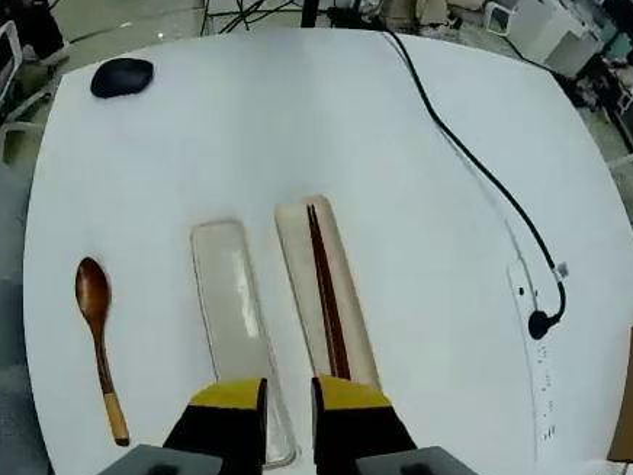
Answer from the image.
**Question:** What's the distance from my viewpoint to pixel [240, 344]?
A. 75 millimetres
B. 473 millimetres
C. 256 millimetres
D. 139 millimetres
**Answer:** C

**Question:** From the camera's point of view, how much farther is pixel [373, 58] than pixel [298, 458]?
A. 105 millimetres
B. 206 millimetres
**Answer:** B

**Question:** How far is it from the white worktop at [413, 193] over to the pale empty lid at [234, 318]?
A. 241 millimetres
B. 133 millimetres
**Answer:** A

**Question:** How far does the camera sit from the pale empty lid at [234, 318]?
A. 164 millimetres
B. 263 millimetres
**Answer:** B

**Question:** Pick the nearer of the white worktop at [413, 193] and pixel [414, 307].
A. the white worktop at [413, 193]
B. pixel [414, 307]
**Answer:** B

**Question:** Who's closer to the camera, pixel [103, 53] or pixel [122, 437]?
A. pixel [122, 437]
B. pixel [103, 53]
**Answer:** A

